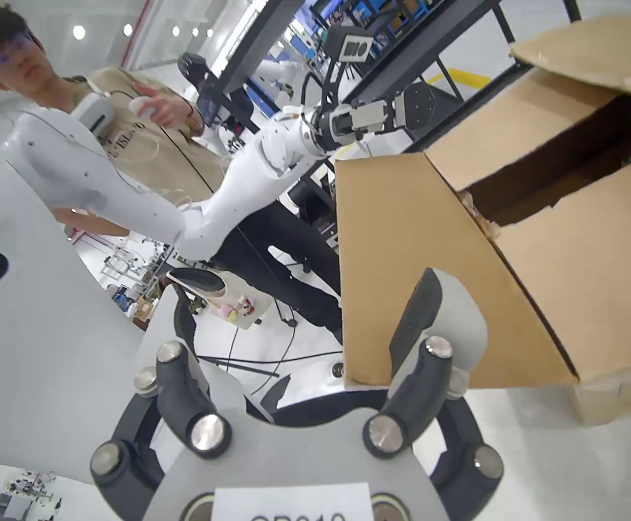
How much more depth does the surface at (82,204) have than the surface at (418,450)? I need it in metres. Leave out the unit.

0.112

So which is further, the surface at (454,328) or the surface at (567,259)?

surface at (567,259)

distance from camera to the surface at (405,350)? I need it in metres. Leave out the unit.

0.082

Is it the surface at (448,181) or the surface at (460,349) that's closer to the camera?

surface at (460,349)

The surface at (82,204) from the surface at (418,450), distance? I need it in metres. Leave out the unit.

0.611

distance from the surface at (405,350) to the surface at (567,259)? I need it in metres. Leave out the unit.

0.142

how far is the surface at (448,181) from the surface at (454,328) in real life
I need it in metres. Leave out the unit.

0.216

